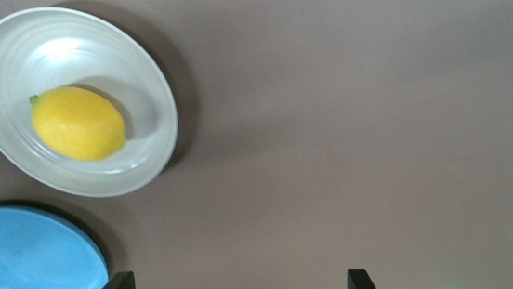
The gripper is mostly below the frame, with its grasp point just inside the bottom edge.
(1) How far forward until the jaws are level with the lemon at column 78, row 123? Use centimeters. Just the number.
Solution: 16.3
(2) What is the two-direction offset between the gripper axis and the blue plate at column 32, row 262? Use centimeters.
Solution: left: 30.0, down: 13.4
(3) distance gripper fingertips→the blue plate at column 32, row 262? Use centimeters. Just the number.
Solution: 44.8
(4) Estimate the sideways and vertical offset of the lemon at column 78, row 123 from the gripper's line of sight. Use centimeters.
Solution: left: 15.4, up: 6.1
